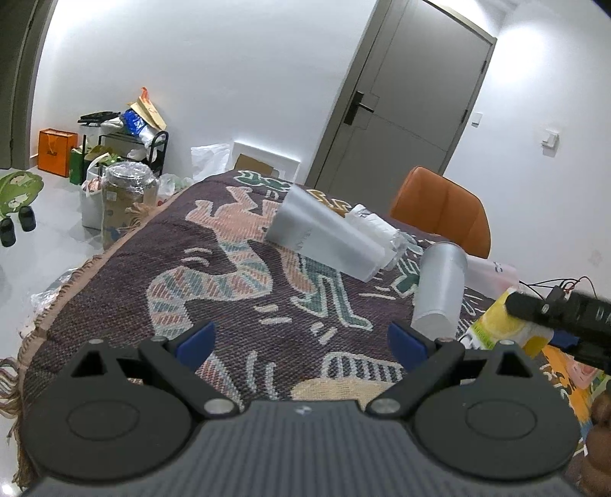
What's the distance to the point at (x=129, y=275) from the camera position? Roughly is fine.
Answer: 9 inches
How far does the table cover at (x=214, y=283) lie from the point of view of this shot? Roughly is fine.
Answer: 11 inches
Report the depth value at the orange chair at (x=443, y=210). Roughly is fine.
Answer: 37 inches
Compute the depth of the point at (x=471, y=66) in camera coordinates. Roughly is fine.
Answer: 54 inches
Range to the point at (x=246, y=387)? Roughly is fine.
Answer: 7 inches
